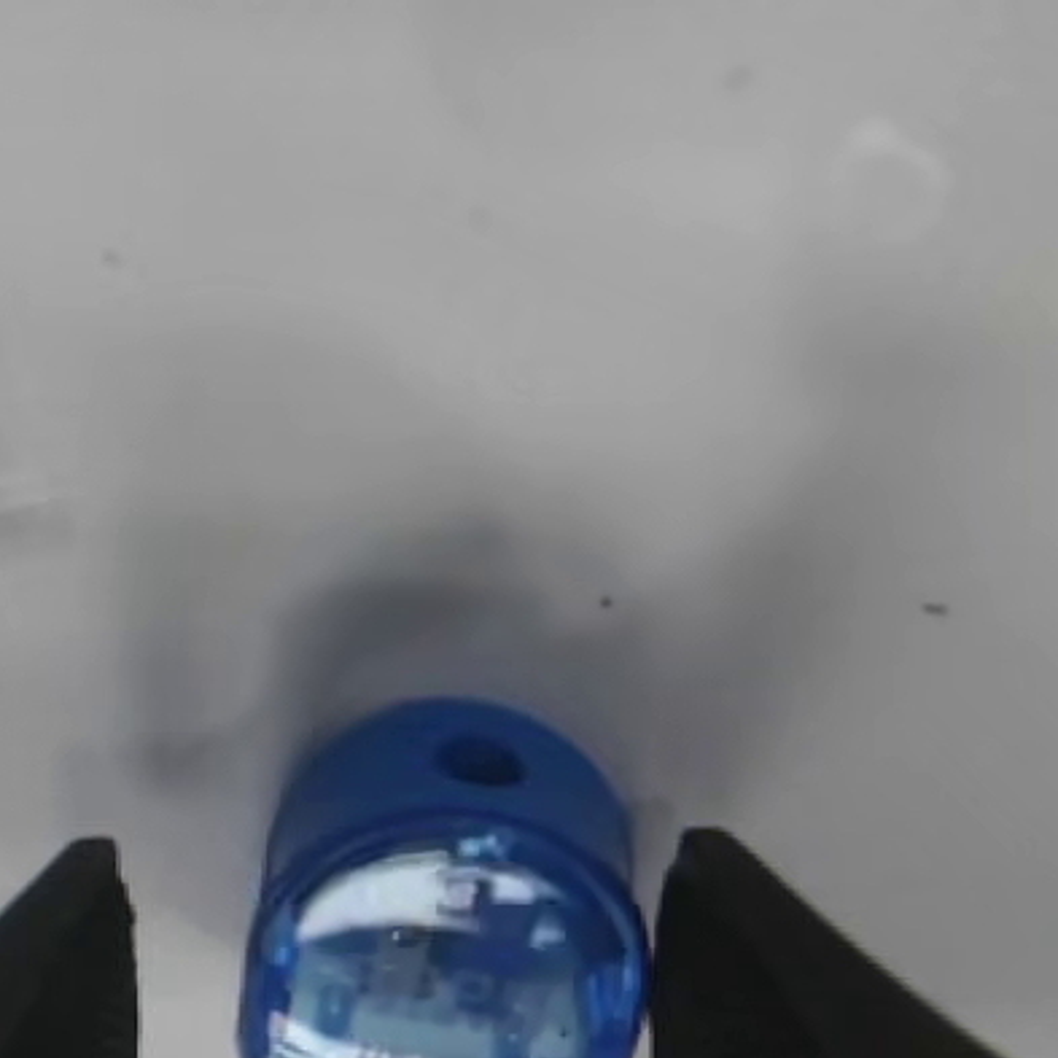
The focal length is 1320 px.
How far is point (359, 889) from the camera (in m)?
0.114
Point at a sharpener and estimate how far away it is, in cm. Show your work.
Position in the image: (448, 924)
Edges: (260, 885), (646, 941)
Span in the image = sqrt((646 - 260)^2 + (941 - 885)^2) = 390 px
True span: about 3.5 cm
Distance from the camera = focal length * true span / span in the image = 1320 * 3.5 / 390 = 11.8 cm
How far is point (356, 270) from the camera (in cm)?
10.9
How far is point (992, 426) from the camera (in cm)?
11.2
